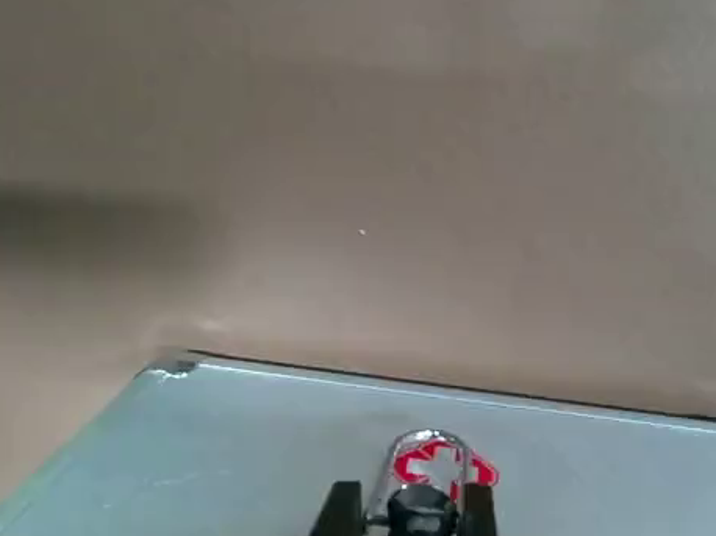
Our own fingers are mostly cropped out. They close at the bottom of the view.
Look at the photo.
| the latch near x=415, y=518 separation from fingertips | 1.3 cm. |
